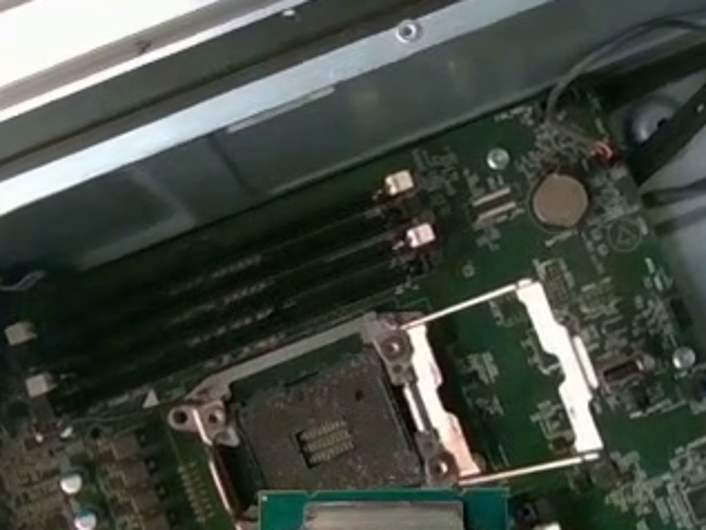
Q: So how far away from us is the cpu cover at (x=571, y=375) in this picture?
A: 32.1 centimeters.
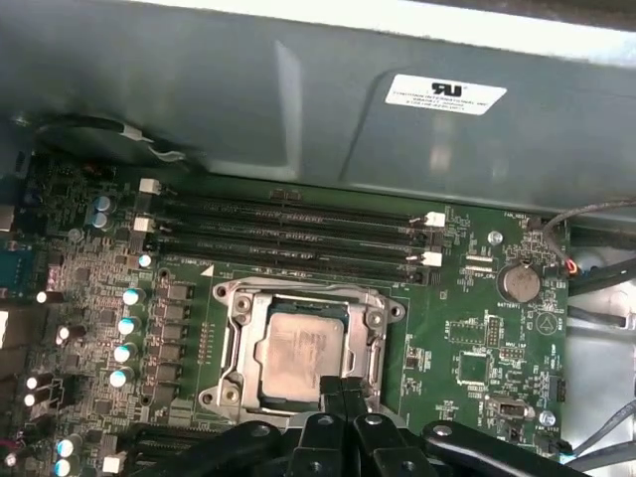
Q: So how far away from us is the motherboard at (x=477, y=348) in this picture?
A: 21.3 centimeters.
